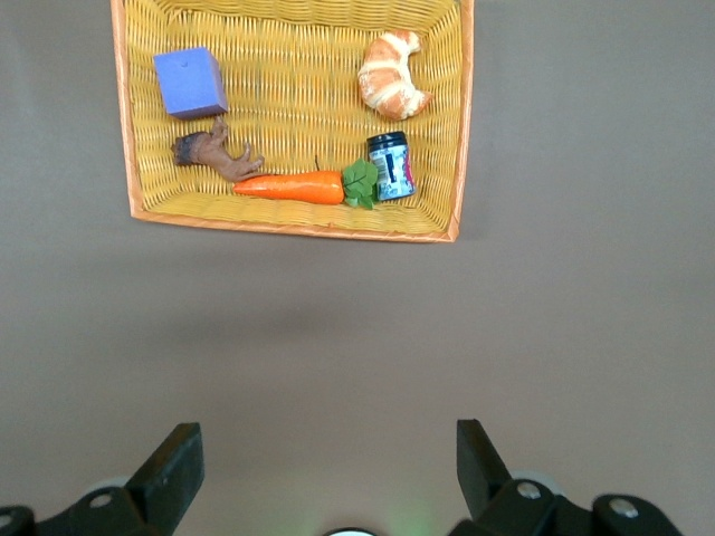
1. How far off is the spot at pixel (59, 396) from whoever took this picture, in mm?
about 616mm
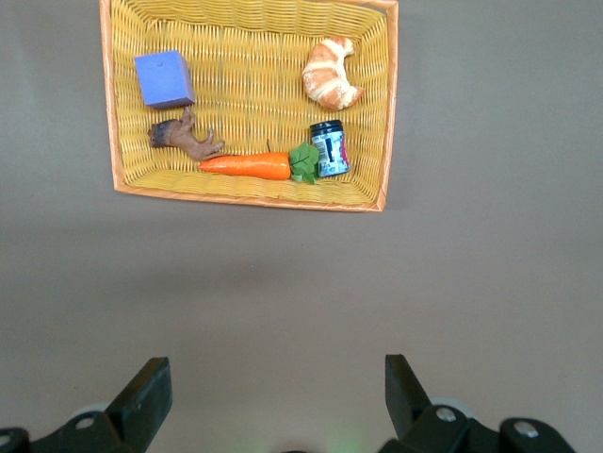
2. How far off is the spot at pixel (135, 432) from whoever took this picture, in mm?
about 117mm
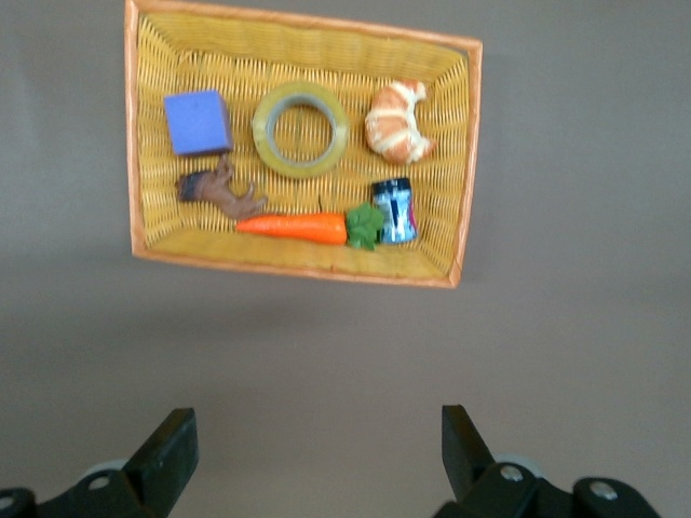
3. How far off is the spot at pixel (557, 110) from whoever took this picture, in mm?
about 543mm
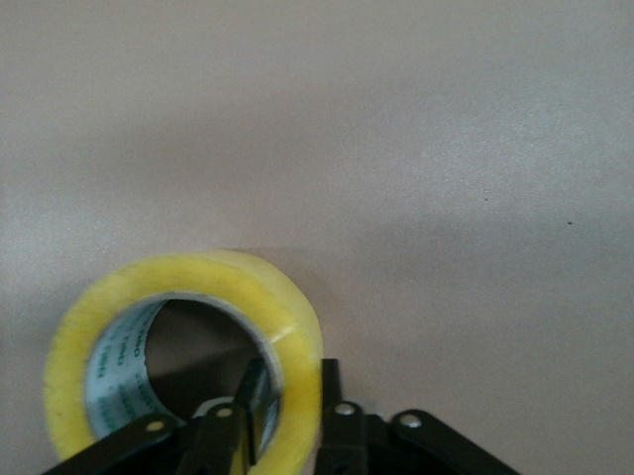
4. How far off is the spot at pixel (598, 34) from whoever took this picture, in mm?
about 190mm
